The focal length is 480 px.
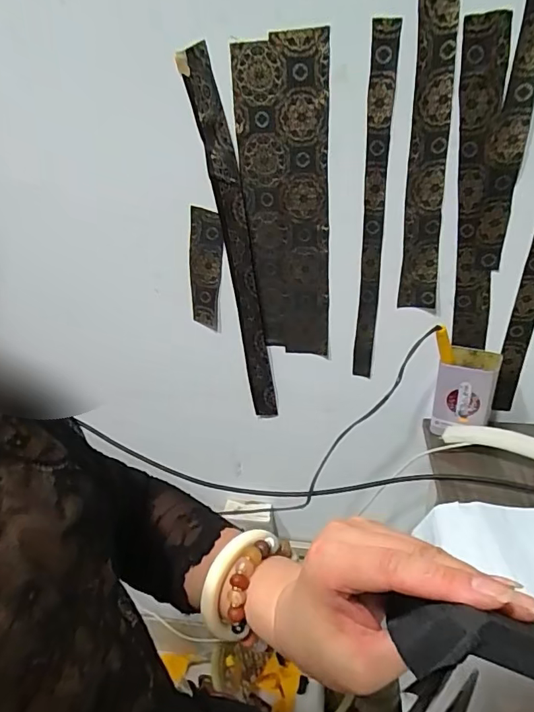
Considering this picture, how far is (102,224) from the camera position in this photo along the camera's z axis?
2.496 ft

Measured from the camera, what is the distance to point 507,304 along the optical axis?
0.631 m

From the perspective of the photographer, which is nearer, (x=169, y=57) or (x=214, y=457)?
(x=169, y=57)

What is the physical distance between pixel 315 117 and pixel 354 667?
557 millimetres

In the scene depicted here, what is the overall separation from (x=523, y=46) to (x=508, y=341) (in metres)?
0.348

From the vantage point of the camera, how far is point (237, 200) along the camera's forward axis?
0.637 meters

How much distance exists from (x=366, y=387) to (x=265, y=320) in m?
0.185

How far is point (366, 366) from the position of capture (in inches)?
28.02

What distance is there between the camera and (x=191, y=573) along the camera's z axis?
355 millimetres

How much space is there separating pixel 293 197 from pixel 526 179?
10.91 inches

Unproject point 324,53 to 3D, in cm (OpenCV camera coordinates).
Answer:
(6.5, -33.9, 53.7)

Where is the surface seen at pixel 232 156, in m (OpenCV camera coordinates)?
(-0.045, -0.257, 0.615)

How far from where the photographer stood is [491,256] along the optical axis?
23.93 inches

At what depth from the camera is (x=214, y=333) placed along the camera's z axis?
0.741 metres

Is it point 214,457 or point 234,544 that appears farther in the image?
point 214,457

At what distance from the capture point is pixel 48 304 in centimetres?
80.7

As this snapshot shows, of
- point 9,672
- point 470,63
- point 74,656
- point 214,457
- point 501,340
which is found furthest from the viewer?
point 214,457

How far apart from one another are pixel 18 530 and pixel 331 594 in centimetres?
15.3

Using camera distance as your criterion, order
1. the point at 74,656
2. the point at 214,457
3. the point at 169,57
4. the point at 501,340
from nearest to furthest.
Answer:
the point at 74,656
the point at 169,57
the point at 501,340
the point at 214,457

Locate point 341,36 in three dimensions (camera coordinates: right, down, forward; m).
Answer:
(0.111, -0.474, 0.711)

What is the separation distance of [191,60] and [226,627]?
0.598 m

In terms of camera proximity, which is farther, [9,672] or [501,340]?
[501,340]

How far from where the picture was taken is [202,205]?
65.1 centimetres
